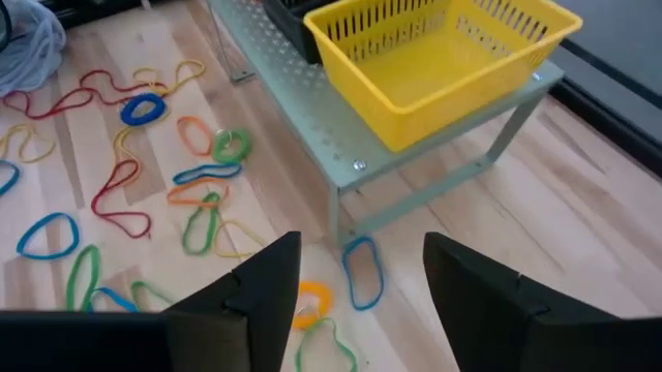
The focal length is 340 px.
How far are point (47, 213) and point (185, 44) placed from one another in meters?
0.314

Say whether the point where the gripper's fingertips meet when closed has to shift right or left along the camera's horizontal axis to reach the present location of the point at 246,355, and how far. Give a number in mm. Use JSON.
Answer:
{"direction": "left", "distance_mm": 26}

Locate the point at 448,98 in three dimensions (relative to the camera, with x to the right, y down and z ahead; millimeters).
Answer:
(68, -53, 197)

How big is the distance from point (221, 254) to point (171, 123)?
8.27 inches

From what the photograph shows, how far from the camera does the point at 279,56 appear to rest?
299 millimetres

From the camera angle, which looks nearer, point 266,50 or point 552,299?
point 552,299

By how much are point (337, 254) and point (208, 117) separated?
26.0 centimetres

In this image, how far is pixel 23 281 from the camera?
13.49 inches

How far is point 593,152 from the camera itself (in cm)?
39.8

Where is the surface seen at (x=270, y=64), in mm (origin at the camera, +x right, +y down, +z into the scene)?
(-54, -109, 295)

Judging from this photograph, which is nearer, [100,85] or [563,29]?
[563,29]

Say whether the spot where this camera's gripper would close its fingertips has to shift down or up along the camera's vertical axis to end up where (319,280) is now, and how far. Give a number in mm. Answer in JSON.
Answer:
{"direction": "down", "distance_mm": 73}

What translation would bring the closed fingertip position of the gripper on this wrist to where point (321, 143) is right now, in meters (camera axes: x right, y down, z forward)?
(-0.019, -0.052, 0.138)

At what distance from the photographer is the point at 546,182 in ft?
1.245

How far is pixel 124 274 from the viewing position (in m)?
0.343

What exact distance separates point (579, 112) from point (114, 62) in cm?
67.0

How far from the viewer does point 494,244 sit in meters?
0.345

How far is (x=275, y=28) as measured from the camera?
321 millimetres

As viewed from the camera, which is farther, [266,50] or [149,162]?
[149,162]

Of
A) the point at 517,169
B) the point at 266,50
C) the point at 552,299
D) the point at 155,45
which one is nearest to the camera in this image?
the point at 552,299

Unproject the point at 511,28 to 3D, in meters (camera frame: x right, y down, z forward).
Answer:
(0.137, -0.123, 0.255)

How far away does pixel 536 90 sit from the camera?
270 mm

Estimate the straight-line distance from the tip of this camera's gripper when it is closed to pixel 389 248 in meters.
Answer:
0.247

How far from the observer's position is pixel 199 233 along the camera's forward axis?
364 millimetres

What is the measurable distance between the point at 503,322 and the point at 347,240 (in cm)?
29.0

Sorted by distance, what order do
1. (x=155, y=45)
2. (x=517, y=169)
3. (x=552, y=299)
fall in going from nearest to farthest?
(x=552, y=299) → (x=517, y=169) → (x=155, y=45)

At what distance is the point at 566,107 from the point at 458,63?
24.4cm
